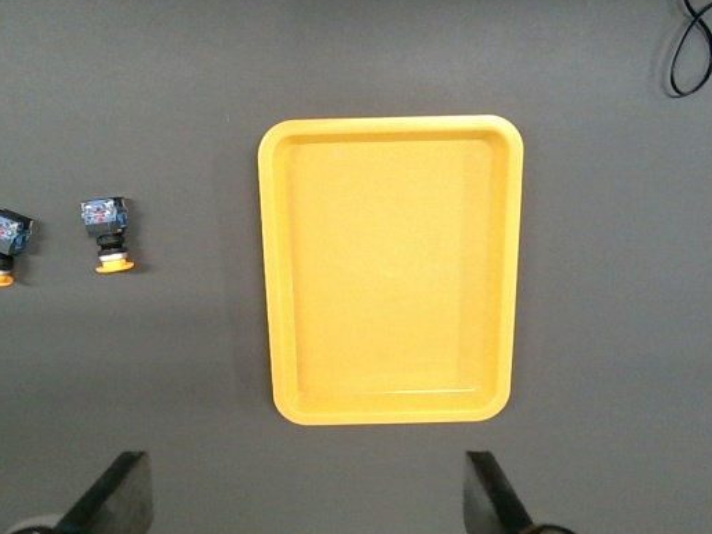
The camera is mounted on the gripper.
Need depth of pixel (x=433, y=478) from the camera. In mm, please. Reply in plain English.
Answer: The distance between the lens and pixel (x=433, y=478) is 655 millimetres.
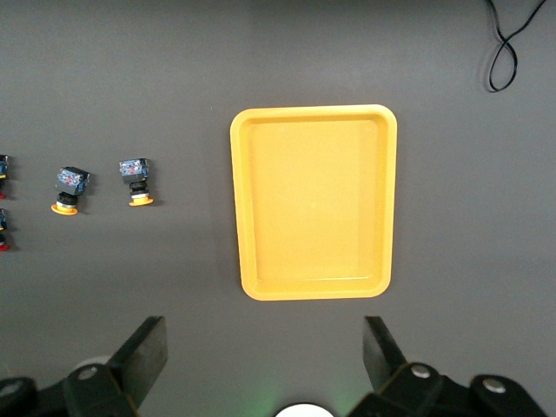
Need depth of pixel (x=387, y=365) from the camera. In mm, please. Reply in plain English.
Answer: The distance between the lens and pixel (x=387, y=365) is 113 millimetres.
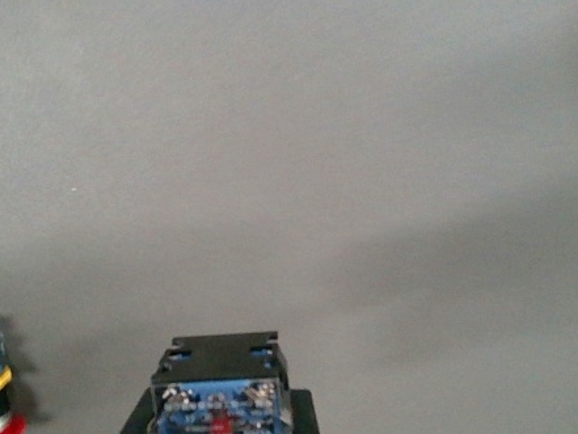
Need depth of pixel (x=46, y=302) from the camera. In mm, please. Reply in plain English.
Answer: The distance between the lens and pixel (x=46, y=302) is 291 millimetres.
